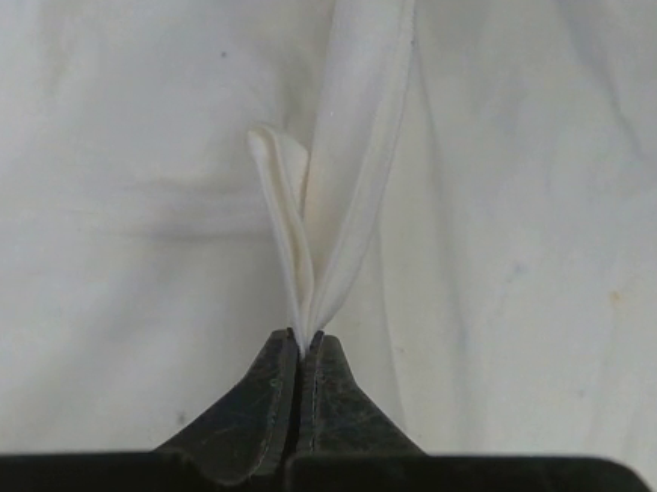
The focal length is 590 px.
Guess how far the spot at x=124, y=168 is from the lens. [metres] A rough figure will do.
0.20 m.
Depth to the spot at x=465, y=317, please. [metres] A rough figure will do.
0.22 m.
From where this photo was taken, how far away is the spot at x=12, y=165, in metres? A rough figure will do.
0.20 m.
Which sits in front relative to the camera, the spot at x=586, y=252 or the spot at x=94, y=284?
The spot at x=94, y=284.
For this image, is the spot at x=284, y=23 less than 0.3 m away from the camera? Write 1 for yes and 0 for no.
1
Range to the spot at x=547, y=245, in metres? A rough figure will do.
0.23 m.
